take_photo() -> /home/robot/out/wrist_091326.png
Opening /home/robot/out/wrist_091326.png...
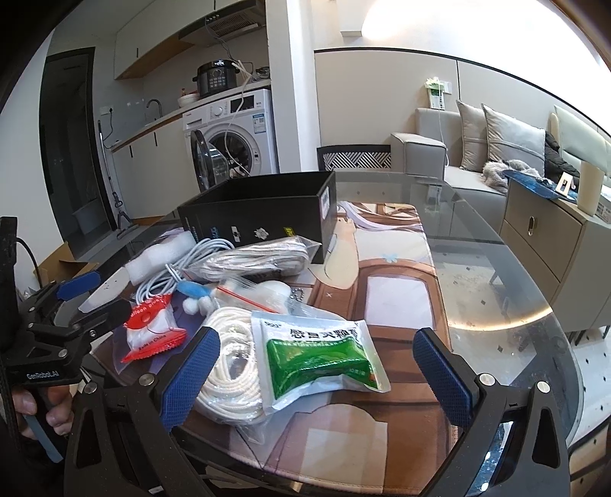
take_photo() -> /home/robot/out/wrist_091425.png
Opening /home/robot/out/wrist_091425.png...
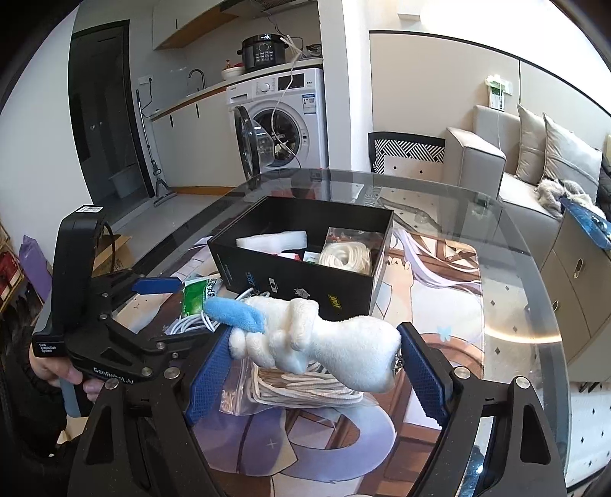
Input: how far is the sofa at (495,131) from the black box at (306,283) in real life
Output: I'd say 153.7 centimetres.
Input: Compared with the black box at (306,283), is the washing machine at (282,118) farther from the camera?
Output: yes
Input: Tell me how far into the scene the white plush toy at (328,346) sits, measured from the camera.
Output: 9.8 centimetres or so.
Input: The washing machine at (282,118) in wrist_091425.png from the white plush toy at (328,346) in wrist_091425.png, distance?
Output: About 127.8 centimetres apart.
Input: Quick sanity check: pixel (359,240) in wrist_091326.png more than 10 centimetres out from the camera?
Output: yes
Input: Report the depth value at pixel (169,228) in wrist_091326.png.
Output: Around 39.7 centimetres.
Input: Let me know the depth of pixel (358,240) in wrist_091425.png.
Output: I'd estimate 27.0 centimetres.
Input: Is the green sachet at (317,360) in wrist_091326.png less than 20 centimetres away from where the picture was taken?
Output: yes
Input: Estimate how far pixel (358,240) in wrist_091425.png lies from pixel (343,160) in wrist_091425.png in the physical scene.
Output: Somewhere around 102.3 centimetres.
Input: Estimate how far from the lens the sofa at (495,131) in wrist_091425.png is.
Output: 92.7 centimetres or so.
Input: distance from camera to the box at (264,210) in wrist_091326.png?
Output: Its depth is about 22.4 centimetres.
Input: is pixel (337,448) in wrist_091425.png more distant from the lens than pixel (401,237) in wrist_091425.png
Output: no
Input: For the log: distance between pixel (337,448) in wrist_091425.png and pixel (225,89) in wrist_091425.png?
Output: 172.3 centimetres or so.
